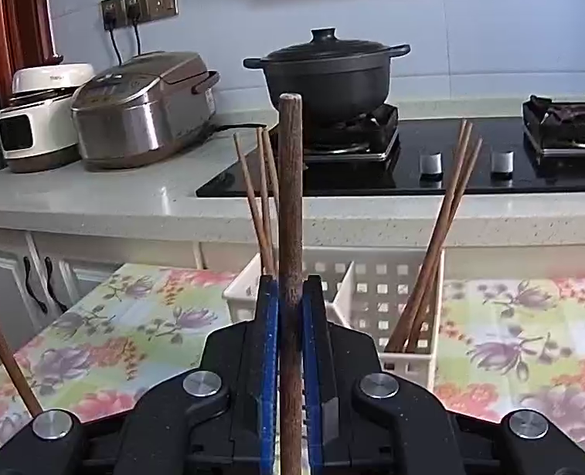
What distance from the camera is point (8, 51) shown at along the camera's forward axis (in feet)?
4.011

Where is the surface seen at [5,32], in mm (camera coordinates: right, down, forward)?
(-907, -614, 1195)

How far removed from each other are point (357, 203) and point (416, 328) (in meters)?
0.289

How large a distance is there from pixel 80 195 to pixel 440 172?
62.3 cm

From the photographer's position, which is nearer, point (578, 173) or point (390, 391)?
point (390, 391)

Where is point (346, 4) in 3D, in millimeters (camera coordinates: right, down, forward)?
(128, -538, 1010)

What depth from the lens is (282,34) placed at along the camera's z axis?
1.087 metres

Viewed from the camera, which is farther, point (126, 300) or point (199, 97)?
point (199, 97)

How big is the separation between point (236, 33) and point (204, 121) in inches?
10.74

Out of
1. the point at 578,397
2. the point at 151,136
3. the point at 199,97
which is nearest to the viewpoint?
the point at 578,397

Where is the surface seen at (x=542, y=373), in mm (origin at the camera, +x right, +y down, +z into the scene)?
(239, 138, 404)

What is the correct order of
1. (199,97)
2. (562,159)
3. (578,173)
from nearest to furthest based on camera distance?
(578,173), (562,159), (199,97)

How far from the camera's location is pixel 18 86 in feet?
3.256

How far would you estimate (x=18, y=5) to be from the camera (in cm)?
120.2

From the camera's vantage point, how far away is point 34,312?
919 mm

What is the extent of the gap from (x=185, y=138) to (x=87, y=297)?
1.487ft

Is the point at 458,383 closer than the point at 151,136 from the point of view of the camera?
Yes

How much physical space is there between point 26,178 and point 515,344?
106.7 centimetres

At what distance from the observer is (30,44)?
1.252 m

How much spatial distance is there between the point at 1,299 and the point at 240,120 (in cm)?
73.6

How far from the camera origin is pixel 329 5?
1.021m

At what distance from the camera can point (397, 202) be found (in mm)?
603

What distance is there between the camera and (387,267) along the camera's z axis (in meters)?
0.375
